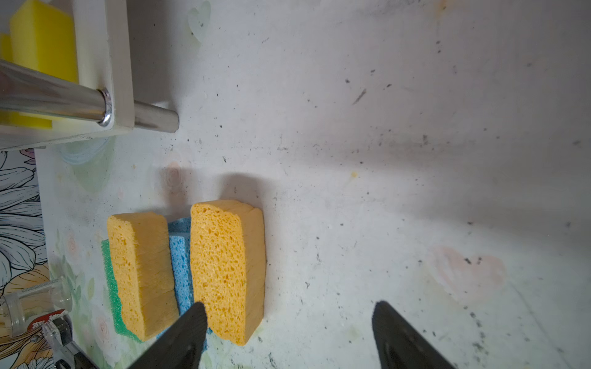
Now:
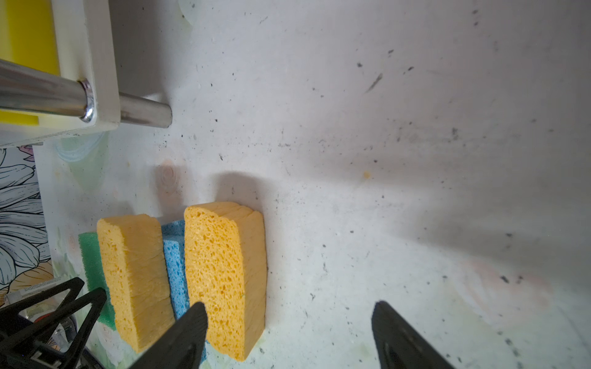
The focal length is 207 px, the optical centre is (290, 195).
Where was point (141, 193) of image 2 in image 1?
[146, 193]
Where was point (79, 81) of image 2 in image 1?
[99, 90]
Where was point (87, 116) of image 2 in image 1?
[104, 121]
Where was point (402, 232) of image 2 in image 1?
[384, 223]
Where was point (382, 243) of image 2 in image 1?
[367, 234]
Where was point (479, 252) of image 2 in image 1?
[447, 238]
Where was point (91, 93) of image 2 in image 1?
[110, 100]
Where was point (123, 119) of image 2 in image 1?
[136, 124]
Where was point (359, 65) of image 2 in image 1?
[347, 81]
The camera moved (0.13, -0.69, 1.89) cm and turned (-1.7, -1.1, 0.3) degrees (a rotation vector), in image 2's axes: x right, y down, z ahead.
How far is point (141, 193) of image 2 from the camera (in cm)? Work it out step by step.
In image 1: (146, 193)
Lens distortion: small
Corrected for the turn = (146, 193) rotated by (1.7, 1.1, -0.3) degrees = (152, 188)
Parallax in x = 152 - 141 = 11 px
Pixels from centre = 152 - 290 = -138 px
Depth = (focal length * move right - pixels from centre * move ahead) / parallax = (207 * 0.13 - (-138) * 1.89) / 11 = (26.91 - (-260.82)) / 11 = 287.73 / 11 = 26.2 cm
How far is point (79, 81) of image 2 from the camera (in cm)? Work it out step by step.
In image 1: (99, 90)
Lens distortion: small, but non-square pixels can throw off triangulation
Depth ≈ 16.0 cm
